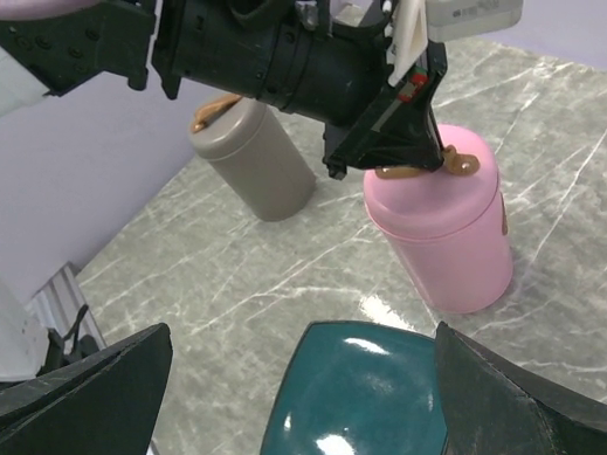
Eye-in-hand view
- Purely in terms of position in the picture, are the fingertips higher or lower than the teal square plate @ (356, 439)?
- The fingertips are higher in the picture.
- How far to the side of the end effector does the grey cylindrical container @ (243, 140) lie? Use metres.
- For the grey cylindrical container @ (243, 140): 0.083 metres left.
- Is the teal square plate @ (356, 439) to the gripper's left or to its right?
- Right, that's it.
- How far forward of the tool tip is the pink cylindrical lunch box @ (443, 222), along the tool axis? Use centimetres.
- The pink cylindrical lunch box @ (443, 222): 17.5 centimetres.
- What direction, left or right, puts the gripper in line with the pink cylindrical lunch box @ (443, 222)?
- That's right.
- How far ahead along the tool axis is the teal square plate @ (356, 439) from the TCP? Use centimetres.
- About 8.5 centimetres, forward only.
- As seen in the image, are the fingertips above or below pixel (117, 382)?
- The fingertips appear above pixel (117, 382) in the image.
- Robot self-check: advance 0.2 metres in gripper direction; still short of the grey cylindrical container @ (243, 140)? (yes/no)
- yes
